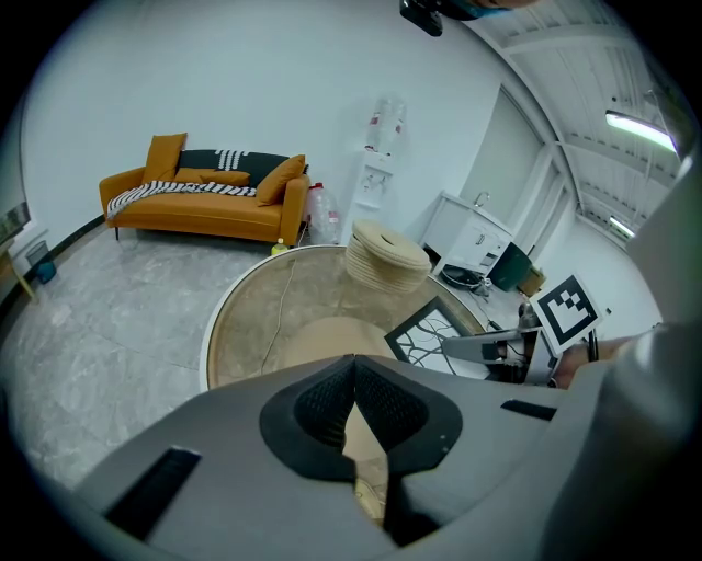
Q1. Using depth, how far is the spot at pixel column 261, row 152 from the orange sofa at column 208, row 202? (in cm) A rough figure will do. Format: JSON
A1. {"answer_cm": 73}

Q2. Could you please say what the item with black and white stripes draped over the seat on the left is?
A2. It appears to be a striped throw or blanket.

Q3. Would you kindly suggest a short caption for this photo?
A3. Gripper's fisheye view of a bright room

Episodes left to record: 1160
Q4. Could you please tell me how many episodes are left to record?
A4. 1160 episodes

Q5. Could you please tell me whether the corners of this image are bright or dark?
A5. They are dark.

